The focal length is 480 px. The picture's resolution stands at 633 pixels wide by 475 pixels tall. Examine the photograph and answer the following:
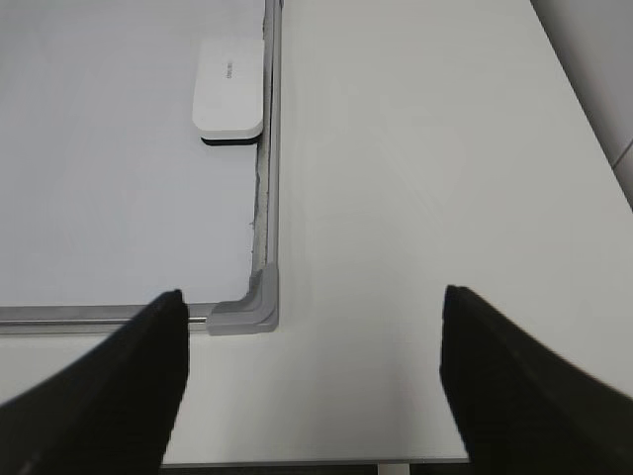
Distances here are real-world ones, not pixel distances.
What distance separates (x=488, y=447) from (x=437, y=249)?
28.4cm

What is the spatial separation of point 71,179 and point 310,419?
274 millimetres

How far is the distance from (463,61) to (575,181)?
17.5 cm

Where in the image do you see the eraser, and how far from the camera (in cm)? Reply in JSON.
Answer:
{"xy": [229, 86], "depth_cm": 45.0}

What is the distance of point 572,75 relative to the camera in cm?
52.2

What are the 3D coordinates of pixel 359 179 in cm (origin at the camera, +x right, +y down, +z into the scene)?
(3.5, -3.4, 41.4)

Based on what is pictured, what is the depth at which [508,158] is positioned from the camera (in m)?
0.43

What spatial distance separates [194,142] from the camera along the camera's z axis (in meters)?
0.43

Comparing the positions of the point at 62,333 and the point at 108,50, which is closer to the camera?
the point at 62,333

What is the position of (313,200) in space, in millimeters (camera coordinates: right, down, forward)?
(-5, -16, 401)

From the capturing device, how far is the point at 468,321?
10.3 centimetres

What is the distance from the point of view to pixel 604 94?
0.47 meters

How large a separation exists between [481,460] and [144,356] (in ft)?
0.23

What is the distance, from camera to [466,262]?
36.7 centimetres

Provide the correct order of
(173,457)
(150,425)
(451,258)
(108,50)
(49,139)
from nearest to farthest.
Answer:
(150,425)
(173,457)
(451,258)
(49,139)
(108,50)

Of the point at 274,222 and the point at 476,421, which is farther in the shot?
the point at 274,222

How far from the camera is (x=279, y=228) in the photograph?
0.39 metres

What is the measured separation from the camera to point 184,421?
30.1cm
